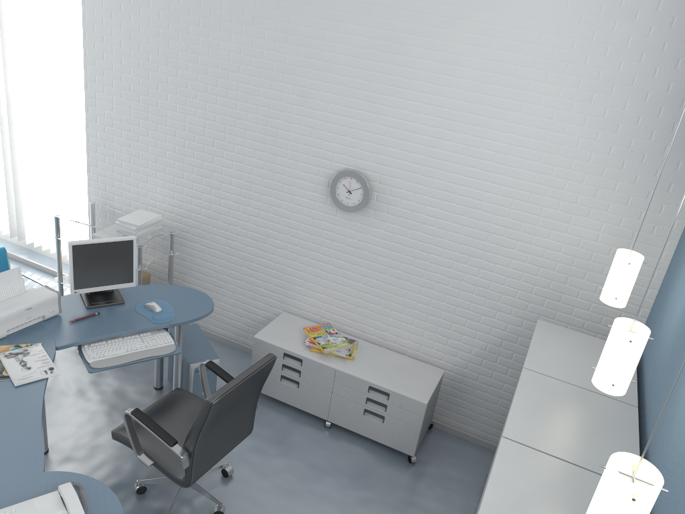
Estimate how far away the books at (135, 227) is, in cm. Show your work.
Edges: (115, 225), (161, 225)
True size ≈ 33.8 cm
Size in the image = 161 - 115 = 46 px
Focal length ≈ 590 px
Distance = focal length × true size / size in the image = 590 × 33.8 / 46 = 433.5 cm
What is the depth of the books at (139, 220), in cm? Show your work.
Edges: (116, 224), (155, 213)
True size ≈ 30.1 cm
Size in the image = √((155 - 116)² + (224 - 213)²) = 41 px
Distance = focal length × true size / size in the image = 590 × 30.1 / 41 = 433.1 cm
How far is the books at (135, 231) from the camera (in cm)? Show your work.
Edges: (115, 227), (161, 227)
True size ≈ 33.9 cm
Size in the image = 161 - 115 = 46 px
Distance = focal length × true size / size in the image = 590 × 33.9 / 46 = 434.8 cm
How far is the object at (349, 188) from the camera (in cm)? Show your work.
Edges: (349, 168), (349, 212)
True size ≈ 28.0 cm
Size in the image = 212 - 168 = 44 px
Distance = focal length × true size / size in the image = 590 × 28.0 / 44 = 375.5 cm
